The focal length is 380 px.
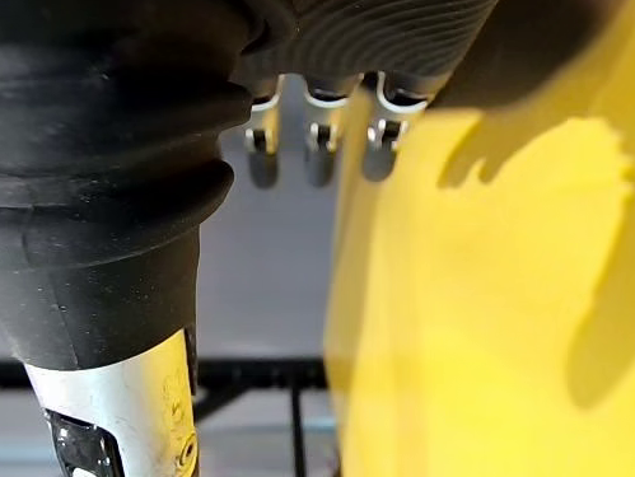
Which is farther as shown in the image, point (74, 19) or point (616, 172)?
point (616, 172)

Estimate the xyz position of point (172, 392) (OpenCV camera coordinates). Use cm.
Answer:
(-3.2, 3.4, 8.2)

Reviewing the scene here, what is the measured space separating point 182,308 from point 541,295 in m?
0.133

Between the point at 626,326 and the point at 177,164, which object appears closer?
the point at 177,164

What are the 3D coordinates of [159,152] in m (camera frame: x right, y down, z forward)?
(-0.022, -0.012, 0.053)

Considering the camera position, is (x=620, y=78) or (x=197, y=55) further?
(x=620, y=78)

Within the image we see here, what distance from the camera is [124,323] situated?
0.222ft

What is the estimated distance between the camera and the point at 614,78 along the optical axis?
0.123 meters

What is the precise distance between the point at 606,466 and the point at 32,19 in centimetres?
18.9

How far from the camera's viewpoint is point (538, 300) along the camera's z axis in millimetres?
154

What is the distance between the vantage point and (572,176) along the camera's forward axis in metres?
0.140

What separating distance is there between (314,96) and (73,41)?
10.1 centimetres

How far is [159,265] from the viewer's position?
6.7 cm

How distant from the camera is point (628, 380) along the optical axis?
4.74 inches

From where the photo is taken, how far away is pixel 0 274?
56mm

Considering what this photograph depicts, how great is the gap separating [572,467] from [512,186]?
0.337ft

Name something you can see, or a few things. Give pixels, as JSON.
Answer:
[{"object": "yellow board", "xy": [486, 337]}]

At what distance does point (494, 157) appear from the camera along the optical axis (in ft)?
0.549
